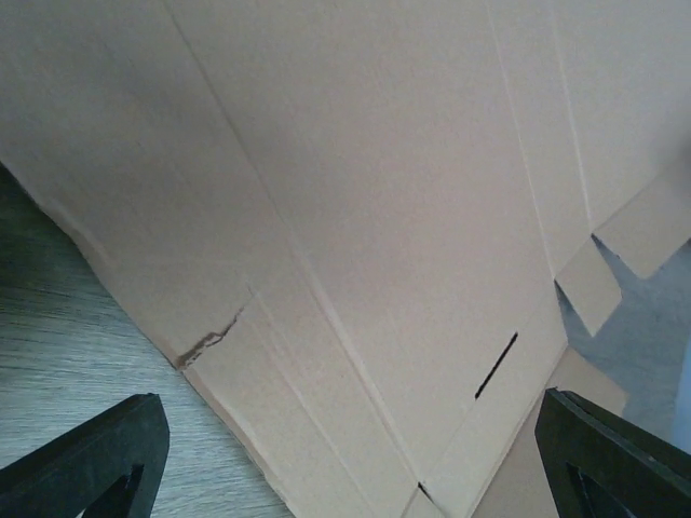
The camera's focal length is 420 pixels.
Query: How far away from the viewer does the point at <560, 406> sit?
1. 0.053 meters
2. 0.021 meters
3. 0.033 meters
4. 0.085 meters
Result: 4.
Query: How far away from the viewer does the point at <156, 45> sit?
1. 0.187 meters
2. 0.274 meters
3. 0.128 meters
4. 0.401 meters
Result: 3.
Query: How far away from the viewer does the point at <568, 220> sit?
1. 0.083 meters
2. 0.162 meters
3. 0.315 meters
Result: 3.
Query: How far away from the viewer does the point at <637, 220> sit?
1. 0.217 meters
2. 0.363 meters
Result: 2.
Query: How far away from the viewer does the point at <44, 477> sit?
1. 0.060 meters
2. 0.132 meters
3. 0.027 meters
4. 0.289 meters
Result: 1.
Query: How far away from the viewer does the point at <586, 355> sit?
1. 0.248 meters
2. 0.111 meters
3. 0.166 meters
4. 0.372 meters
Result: 4.
